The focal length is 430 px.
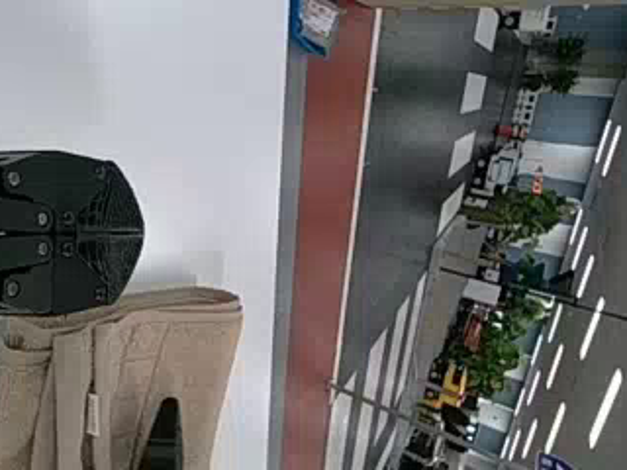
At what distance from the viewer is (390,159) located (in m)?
3.782

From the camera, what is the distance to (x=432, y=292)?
24.422ft

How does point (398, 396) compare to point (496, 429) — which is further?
point (496, 429)

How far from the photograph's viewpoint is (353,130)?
2.856m

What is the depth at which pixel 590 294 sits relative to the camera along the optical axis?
904.2cm

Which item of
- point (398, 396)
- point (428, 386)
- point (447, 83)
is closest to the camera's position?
point (447, 83)

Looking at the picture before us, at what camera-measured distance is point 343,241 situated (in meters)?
3.180

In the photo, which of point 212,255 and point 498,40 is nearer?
point 212,255

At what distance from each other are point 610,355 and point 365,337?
14.895 feet

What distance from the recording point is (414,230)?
5.381 m

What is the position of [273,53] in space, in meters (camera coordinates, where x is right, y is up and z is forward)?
(-0.039, 0.176, 0.407)

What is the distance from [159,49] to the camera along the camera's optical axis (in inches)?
11.55

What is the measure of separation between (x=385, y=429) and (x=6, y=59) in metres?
7.350

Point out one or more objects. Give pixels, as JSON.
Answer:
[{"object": "towel", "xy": [202, 361]}]

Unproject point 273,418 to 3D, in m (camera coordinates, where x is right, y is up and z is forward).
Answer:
(-0.264, -1.190, 2.739)

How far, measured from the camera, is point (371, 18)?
105.29 inches

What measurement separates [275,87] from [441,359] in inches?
433.86

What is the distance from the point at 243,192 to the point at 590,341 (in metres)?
9.267
